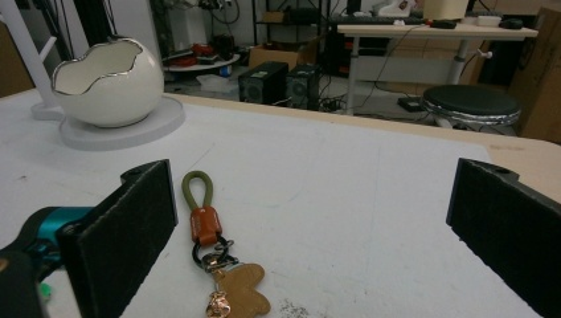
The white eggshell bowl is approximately 128 mm in width.
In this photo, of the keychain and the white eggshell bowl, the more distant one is the white eggshell bowl.
